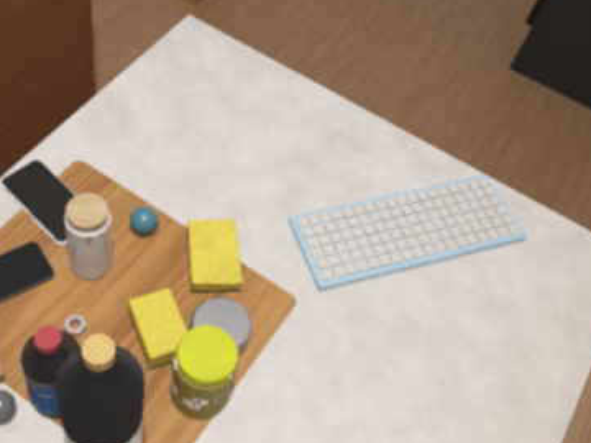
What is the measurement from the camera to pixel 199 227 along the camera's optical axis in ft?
3.683

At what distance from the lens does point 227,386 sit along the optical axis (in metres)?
0.924

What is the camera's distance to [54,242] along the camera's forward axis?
42.91 inches

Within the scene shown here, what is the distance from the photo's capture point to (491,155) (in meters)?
2.219

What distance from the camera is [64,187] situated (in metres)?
1.142

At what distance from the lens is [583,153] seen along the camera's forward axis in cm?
228.8

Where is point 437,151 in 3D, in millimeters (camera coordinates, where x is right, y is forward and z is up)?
(241, 1335, 120)

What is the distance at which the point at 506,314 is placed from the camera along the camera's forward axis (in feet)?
3.839

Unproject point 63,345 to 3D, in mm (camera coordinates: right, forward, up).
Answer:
(-266, 858, -142)

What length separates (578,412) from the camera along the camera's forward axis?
1075 millimetres

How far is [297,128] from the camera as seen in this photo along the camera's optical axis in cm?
130.9
